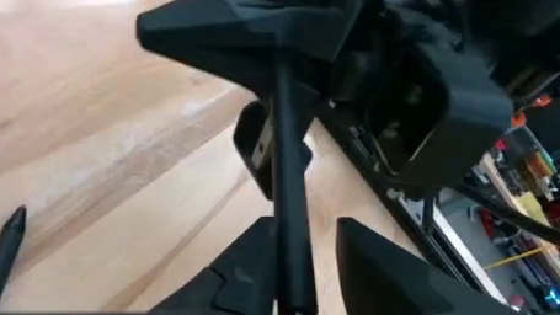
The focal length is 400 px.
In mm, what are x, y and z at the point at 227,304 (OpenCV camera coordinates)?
(-8, 22, 59)

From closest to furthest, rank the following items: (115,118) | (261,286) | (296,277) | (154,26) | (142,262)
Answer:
(261,286) → (296,277) → (154,26) → (142,262) → (115,118)

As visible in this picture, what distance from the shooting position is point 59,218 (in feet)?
0.67

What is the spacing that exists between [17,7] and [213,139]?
16.5 centimetres

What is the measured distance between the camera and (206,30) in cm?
15.1

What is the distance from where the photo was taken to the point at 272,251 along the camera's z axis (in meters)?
0.09

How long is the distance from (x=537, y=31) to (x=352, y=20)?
4.43 inches

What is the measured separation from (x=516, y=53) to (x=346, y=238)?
0.629ft

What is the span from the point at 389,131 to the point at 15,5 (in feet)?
0.83

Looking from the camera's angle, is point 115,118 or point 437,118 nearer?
point 437,118

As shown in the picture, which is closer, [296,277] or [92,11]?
[296,277]

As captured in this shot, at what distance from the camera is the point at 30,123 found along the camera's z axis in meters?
0.22

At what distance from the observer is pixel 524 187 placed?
224.6 centimetres

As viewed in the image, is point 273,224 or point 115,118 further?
point 115,118

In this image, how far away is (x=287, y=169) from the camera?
0.397 feet

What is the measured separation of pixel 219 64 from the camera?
167 mm

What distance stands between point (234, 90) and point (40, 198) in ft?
0.78

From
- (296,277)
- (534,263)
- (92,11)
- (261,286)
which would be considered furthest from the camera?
(534,263)

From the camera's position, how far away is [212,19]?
0.495ft

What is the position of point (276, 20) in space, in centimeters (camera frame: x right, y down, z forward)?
(-0.2, -5.4, 15.7)

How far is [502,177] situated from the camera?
213.9 cm

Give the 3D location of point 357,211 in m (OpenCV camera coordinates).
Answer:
(0.091, 0.063, 0.472)

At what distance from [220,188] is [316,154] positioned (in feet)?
0.60
